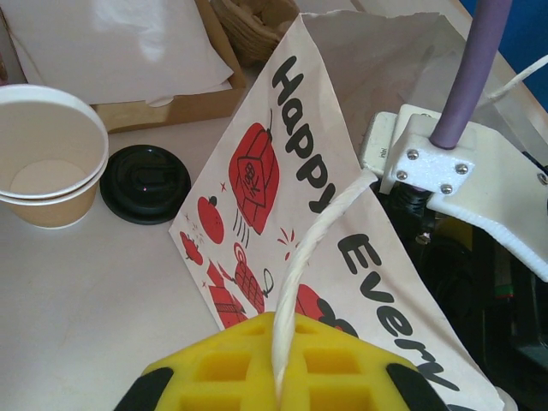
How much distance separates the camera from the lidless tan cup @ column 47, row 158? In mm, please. 299mm
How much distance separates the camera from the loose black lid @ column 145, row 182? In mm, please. 333mm
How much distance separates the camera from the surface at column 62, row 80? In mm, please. 318mm
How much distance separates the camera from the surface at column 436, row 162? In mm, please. 107mm
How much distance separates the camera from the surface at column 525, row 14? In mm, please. 539mm
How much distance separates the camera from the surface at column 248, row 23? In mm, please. 397mm
